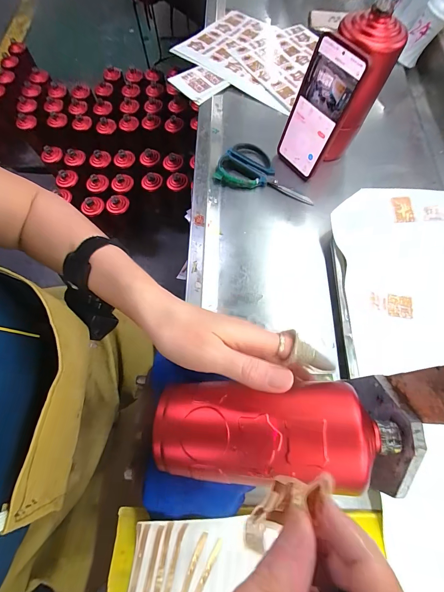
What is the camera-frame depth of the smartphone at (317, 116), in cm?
41.4
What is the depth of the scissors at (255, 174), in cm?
46.8
